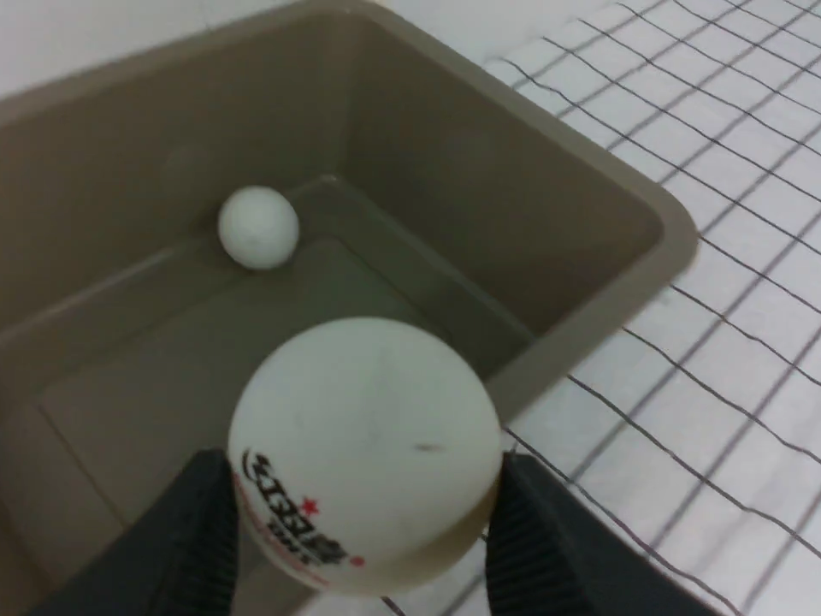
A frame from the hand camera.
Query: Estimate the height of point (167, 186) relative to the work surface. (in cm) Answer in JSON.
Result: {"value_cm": 3.2}
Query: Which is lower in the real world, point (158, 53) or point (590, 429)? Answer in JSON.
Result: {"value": "point (590, 429)"}
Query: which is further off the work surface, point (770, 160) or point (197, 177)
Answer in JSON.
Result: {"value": "point (197, 177)"}
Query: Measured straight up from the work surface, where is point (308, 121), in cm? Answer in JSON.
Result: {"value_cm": 3.8}
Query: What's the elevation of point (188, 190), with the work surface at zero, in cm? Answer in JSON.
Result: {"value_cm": 2.6}
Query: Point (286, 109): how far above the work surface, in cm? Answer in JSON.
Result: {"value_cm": 4.9}
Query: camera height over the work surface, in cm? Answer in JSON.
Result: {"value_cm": 29.2}
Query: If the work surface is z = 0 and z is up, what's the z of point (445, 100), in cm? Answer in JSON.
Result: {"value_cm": 8.3}
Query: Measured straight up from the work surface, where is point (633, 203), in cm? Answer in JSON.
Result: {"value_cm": 9.6}
